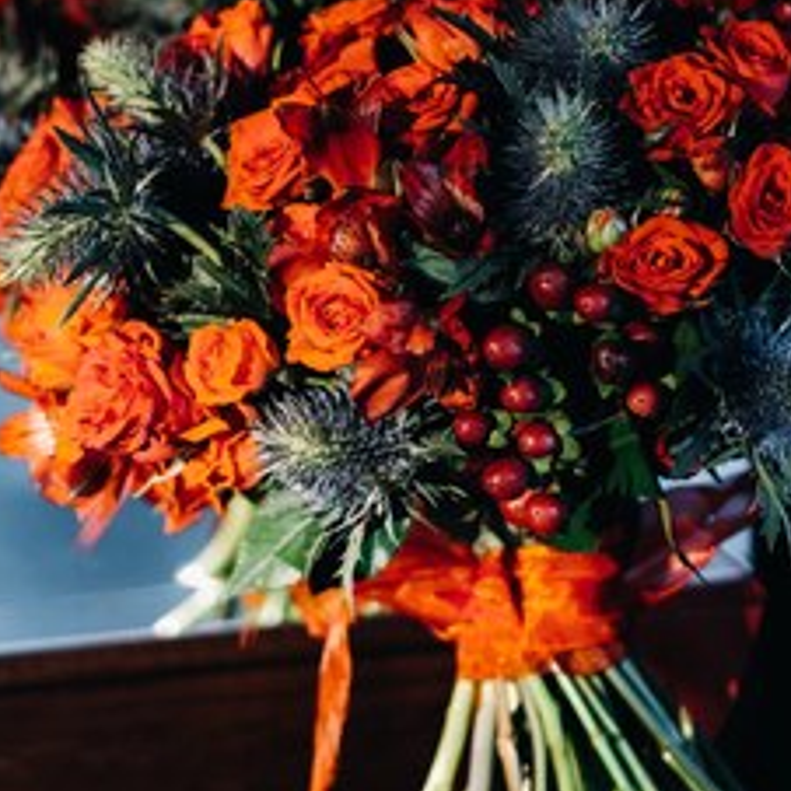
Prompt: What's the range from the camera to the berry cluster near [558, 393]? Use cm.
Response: 78.2 cm

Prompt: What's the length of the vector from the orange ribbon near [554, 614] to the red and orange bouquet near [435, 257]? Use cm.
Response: 14.1 cm

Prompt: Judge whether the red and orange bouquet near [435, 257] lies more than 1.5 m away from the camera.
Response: No

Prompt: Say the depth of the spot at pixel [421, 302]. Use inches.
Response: 30.9 in

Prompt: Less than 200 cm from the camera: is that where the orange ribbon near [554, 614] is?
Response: Yes

